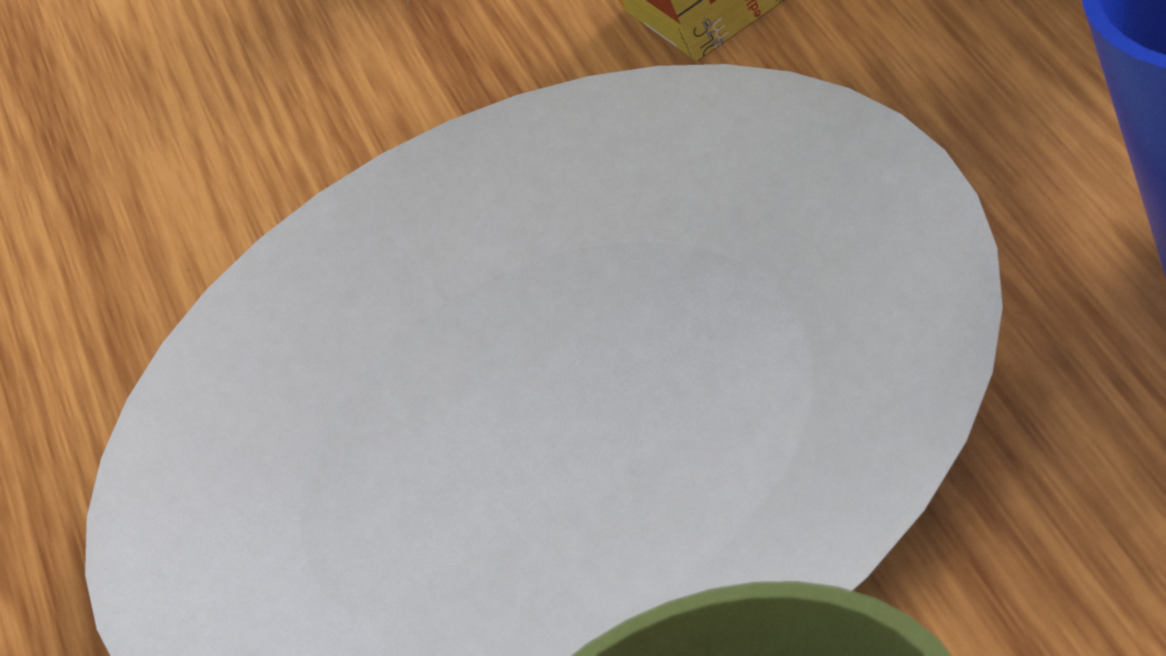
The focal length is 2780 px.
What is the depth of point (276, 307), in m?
0.660
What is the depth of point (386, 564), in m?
0.598
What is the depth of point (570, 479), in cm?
59.6
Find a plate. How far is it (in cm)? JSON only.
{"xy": [555, 378], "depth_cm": 62.2}
